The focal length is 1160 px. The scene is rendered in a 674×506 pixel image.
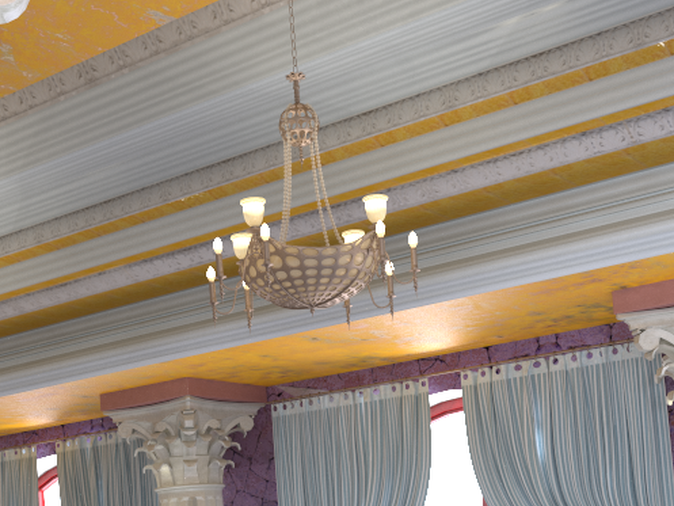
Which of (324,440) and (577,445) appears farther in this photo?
(324,440)

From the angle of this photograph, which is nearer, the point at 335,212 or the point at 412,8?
the point at 412,8

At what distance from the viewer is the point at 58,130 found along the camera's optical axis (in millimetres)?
7920

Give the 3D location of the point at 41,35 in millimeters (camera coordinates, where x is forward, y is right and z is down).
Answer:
(3558, -859, -612)

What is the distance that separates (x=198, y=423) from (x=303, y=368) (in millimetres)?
1066

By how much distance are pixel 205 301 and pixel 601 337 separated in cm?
298

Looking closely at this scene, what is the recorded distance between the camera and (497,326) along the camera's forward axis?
8483mm

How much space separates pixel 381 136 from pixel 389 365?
313cm

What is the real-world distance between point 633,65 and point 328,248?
206 centimetres

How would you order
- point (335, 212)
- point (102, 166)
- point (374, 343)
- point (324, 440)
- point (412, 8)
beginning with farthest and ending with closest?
point (324, 440), point (374, 343), point (102, 166), point (335, 212), point (412, 8)

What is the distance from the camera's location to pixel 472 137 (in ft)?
22.6

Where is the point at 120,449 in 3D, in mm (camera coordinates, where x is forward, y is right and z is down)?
(11326, -2147, 1926)

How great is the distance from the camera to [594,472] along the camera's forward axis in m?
8.46

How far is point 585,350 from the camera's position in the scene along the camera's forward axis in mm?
8683

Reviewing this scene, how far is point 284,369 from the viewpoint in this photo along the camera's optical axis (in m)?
9.65

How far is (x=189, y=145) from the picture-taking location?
779 cm

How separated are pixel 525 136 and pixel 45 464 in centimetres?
769

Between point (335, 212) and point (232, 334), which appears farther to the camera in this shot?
point (232, 334)

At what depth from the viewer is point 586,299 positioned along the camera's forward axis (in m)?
7.79

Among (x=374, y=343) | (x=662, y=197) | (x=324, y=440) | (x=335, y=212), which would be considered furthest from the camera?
(x=324, y=440)

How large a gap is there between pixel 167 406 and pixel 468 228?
11.3 feet

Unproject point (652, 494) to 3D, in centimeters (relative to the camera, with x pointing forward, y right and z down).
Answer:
(818, 227, 171)

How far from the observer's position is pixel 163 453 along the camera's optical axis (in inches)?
391
